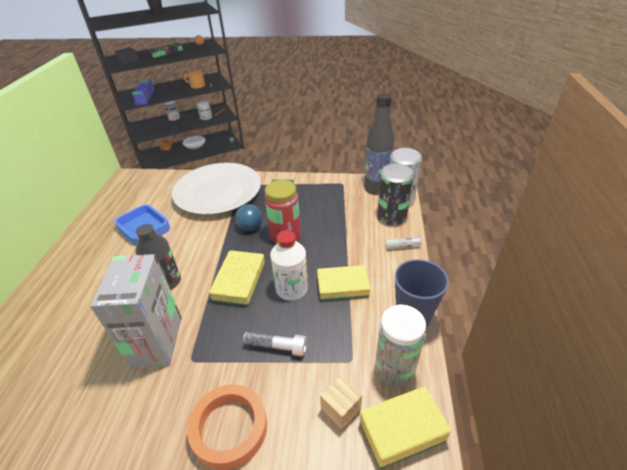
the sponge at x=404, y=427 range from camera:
20 inches
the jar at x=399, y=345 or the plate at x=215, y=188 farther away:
The plate
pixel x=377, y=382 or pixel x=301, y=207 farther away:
Pixel x=301, y=207
